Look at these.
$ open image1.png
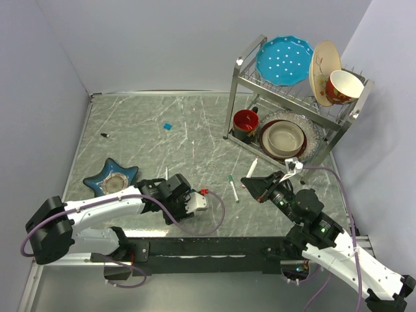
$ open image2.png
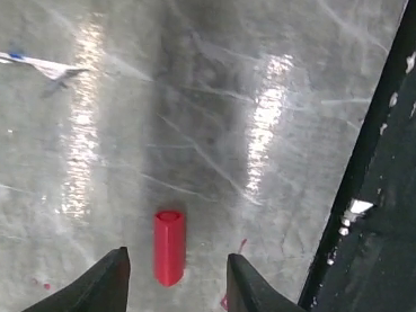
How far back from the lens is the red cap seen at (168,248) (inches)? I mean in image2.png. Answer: 7.2
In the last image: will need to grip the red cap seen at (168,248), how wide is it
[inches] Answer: 0.5
